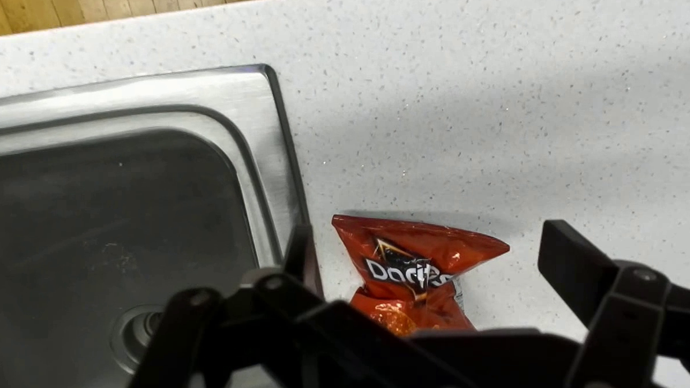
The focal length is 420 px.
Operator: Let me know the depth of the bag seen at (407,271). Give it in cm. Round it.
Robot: ~33 cm
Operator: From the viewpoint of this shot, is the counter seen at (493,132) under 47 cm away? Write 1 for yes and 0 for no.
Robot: 1
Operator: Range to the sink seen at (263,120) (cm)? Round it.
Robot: ~32 cm
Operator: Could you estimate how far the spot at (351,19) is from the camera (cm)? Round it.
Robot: ~31 cm
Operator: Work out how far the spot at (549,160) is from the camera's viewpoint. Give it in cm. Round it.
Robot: ~36 cm
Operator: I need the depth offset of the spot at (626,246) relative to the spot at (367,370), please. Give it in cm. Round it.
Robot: ~32 cm
